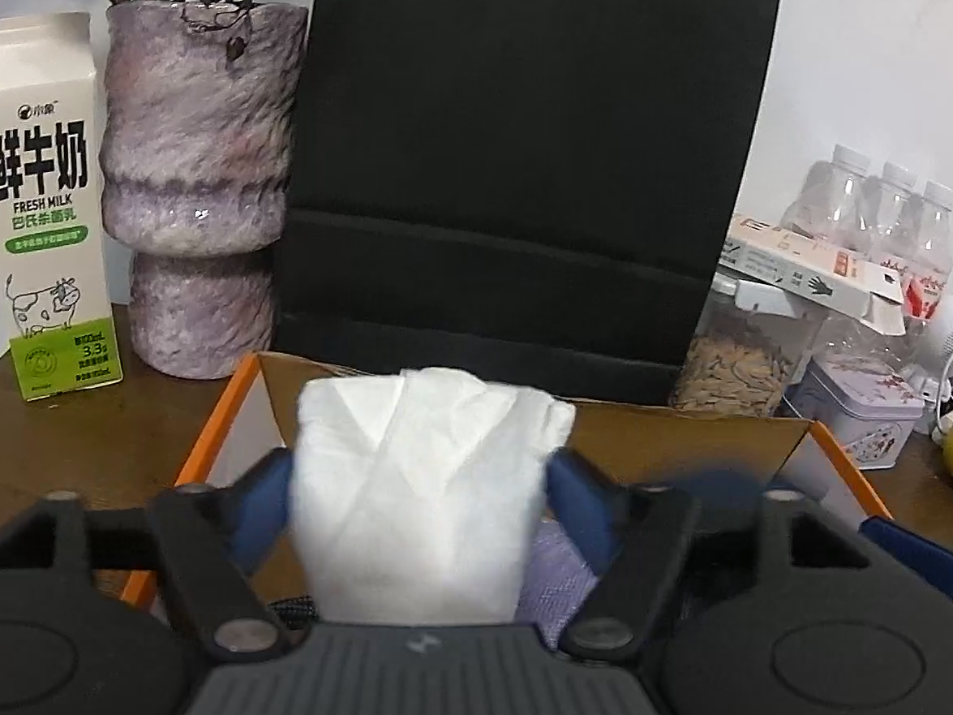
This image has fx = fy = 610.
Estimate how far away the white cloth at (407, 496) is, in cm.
14.0
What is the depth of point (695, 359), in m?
0.387
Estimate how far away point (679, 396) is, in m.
0.396
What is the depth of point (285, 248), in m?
0.343
